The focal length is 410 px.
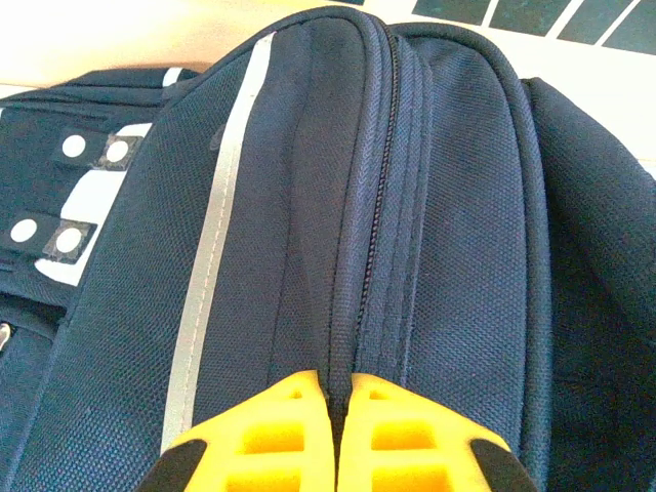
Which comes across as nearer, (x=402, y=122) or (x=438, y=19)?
(x=402, y=122)

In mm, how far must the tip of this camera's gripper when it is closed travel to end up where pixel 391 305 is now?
25

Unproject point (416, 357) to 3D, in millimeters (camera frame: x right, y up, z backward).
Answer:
(23, -27, -101)

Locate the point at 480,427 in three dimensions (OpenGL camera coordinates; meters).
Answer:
(0.026, -0.030, -0.067)

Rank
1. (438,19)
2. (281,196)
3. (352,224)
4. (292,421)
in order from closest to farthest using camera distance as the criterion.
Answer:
(292,421), (352,224), (281,196), (438,19)

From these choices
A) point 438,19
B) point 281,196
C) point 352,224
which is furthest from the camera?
point 438,19

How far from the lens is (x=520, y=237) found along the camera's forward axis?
0.12 metres

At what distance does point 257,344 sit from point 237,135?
0.232 ft

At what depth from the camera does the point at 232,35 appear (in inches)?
13.20

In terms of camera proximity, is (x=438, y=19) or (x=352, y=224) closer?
(x=352, y=224)

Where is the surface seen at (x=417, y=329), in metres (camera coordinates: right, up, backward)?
(0.024, -0.021, -0.104)

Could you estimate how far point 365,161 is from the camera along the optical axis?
10.2 cm

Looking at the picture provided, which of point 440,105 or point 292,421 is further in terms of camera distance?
point 440,105

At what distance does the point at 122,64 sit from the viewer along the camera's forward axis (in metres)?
0.34

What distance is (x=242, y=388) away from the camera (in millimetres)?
114

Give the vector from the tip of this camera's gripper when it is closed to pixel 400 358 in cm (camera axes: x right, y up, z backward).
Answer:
(1.6, 0.8, -0.4)

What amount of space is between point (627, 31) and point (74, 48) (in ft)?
1.61

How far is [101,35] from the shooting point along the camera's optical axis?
1.058ft

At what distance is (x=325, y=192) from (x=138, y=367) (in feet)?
0.26

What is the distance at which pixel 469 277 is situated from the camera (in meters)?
0.11

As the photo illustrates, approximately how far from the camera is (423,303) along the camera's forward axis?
0.11 meters

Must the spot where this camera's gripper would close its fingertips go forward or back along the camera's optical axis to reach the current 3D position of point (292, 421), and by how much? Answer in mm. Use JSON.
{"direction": "back", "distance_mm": 23}

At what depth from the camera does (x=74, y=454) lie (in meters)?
0.12

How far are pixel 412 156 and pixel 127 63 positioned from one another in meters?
0.33

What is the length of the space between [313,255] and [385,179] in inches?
1.07

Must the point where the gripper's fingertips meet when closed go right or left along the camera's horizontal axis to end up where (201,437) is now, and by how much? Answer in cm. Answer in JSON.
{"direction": "left", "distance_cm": 2.1}
